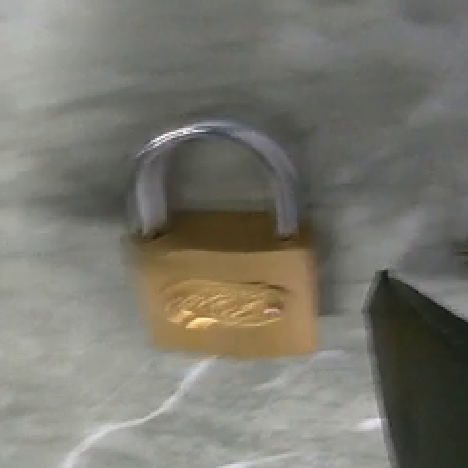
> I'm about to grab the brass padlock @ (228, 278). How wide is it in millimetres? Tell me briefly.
37 mm
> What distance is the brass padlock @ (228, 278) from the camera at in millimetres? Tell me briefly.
About 150 mm from the camera.
